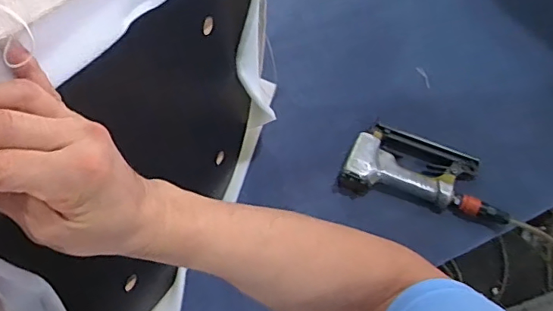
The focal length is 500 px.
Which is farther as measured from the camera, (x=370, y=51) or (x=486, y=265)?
(x=486, y=265)

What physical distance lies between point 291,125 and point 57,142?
21.91 inches

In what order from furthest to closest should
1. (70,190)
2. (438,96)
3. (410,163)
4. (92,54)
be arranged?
(438,96)
(410,163)
(92,54)
(70,190)

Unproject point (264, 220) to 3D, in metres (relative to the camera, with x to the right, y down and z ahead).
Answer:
(-0.010, 0.052, 0.398)

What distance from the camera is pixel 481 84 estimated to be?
0.904 meters

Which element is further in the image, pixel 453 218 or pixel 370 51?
pixel 370 51

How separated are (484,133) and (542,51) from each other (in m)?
0.178

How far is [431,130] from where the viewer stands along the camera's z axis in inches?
37.25

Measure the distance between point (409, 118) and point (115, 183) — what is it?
74.0 centimetres

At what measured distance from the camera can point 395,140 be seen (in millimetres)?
822

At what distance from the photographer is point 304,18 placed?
1006mm

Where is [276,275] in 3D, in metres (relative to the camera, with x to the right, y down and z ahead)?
(0.000, 0.094, 0.387)

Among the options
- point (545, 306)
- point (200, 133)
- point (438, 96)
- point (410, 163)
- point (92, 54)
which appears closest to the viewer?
point (92, 54)

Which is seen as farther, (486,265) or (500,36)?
(486,265)

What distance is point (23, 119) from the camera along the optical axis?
0.924ft

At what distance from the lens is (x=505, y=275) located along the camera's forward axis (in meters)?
1.447

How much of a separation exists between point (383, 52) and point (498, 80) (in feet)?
0.687

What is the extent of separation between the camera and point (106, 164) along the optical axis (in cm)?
30.2

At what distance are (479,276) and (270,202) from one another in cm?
92.8

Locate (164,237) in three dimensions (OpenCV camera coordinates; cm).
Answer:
(-7.9, 5.8, 34.9)

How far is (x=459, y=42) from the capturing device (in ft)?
2.987

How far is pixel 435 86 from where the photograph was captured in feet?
3.014
